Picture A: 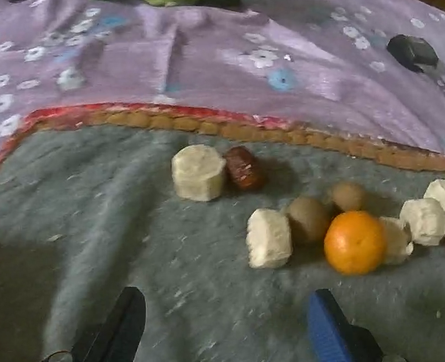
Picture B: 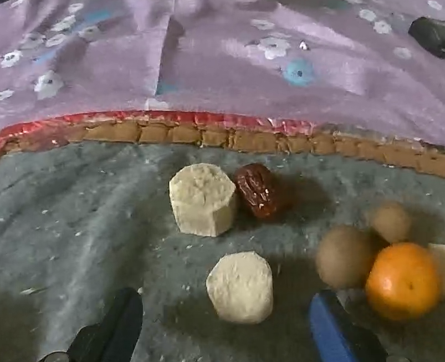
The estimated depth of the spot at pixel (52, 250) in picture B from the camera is 0.138 m.
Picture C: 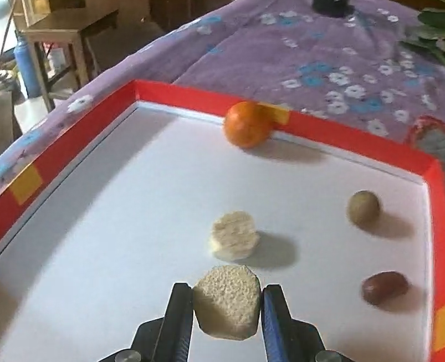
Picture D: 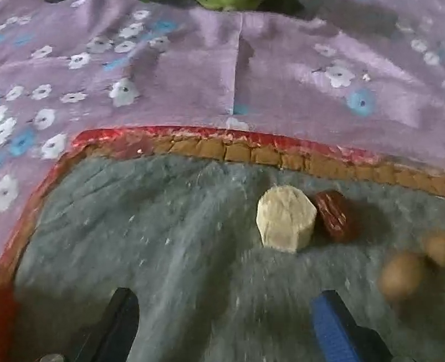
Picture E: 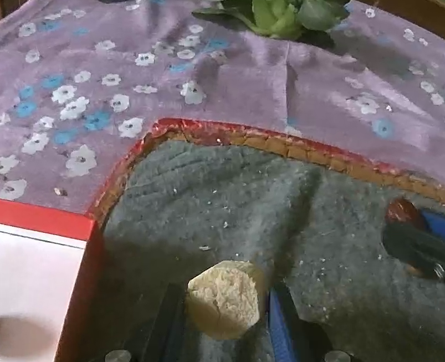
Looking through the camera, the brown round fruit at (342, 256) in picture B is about 0.125 m away.
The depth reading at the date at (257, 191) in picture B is 0.143 m.
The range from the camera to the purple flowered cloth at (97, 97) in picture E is 0.270 m.
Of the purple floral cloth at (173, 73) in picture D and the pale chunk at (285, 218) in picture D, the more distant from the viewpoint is the purple floral cloth.
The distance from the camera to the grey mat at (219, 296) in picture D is 0.148 m.
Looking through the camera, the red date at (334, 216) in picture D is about 0.156 m away.
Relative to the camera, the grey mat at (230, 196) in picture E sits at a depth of 0.211 m.
